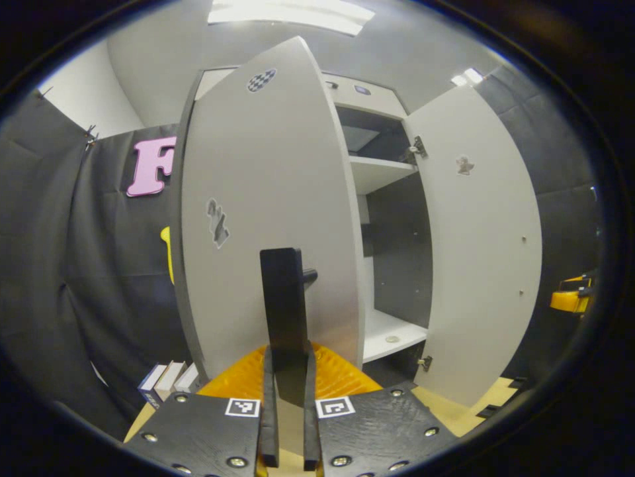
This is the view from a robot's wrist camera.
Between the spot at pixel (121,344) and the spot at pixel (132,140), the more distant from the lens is the spot at pixel (132,140).
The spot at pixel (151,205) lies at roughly 0.58 meters from the camera.
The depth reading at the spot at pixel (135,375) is 0.46 meters.
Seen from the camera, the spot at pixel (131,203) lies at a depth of 0.54 meters.
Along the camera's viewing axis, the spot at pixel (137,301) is 0.53 meters out.
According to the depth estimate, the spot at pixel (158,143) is 0.59 meters from the camera.
